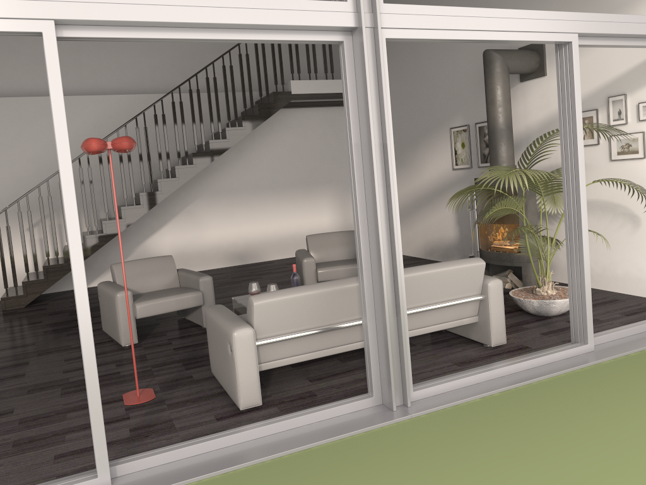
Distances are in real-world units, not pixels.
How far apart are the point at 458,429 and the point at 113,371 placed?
9.40 ft

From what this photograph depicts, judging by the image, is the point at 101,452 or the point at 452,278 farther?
the point at 452,278

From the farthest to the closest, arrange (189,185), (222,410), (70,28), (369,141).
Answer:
1. (189,185)
2. (222,410)
3. (369,141)
4. (70,28)

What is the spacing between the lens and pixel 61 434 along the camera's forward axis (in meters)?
3.39

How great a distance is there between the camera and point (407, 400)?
3288 millimetres

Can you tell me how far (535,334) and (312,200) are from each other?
627cm

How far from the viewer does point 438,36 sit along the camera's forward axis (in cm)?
334

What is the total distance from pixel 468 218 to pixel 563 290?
2.59 meters

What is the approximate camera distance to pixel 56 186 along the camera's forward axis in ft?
28.3

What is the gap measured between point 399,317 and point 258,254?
6.87 m

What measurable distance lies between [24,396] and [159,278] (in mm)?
1969

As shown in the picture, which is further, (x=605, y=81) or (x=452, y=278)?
(x=605, y=81)

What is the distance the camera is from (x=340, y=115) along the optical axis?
10.5 metres

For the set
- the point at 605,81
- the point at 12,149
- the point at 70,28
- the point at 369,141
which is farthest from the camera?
the point at 12,149

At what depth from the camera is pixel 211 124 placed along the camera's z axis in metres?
8.56

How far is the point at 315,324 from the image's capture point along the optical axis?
145 inches

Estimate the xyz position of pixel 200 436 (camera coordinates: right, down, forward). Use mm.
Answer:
(-702, 1230, 3198)

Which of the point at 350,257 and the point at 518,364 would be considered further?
the point at 350,257

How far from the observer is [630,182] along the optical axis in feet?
15.8

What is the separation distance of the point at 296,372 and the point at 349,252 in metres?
2.88

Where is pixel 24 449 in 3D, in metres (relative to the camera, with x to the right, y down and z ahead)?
(-1.72, 1.32, 3.22)

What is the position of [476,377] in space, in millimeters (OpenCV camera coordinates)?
(974, 995, 3545)

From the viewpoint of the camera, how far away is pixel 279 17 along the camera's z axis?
2.93m
